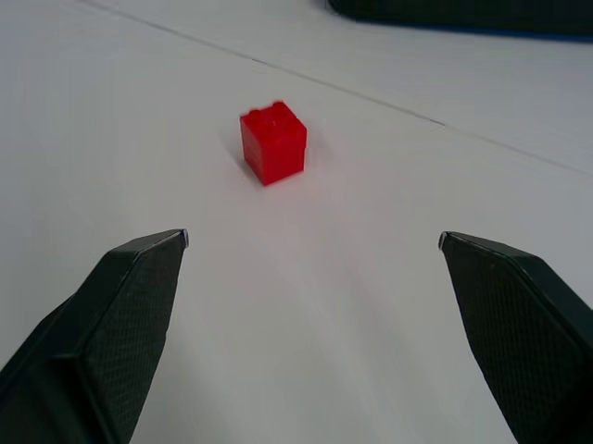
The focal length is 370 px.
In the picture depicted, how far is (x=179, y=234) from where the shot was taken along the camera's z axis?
9.5cm

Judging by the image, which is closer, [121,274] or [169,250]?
[121,274]

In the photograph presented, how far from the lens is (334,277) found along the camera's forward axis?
207mm

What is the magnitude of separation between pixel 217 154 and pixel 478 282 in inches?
8.56

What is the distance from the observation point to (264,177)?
0.242 metres

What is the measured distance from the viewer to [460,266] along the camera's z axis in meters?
0.091

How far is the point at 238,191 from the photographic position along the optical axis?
0.815 ft

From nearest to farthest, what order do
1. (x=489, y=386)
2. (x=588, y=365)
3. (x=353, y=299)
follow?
(x=588, y=365)
(x=489, y=386)
(x=353, y=299)

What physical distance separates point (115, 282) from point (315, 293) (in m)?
0.147

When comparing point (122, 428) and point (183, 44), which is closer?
point (122, 428)

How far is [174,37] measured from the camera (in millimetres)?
350

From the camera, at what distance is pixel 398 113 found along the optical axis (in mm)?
302

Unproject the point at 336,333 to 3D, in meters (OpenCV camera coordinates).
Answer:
(0.023, 0.057, 0.186)

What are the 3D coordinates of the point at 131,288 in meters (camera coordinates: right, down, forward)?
(-0.030, 0.012, 0.067)

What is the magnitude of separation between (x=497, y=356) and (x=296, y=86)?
0.929ft

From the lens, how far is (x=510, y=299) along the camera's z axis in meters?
0.070

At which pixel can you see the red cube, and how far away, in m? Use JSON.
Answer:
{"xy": [272, 141], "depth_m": 0.221}

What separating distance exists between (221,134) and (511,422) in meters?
0.252
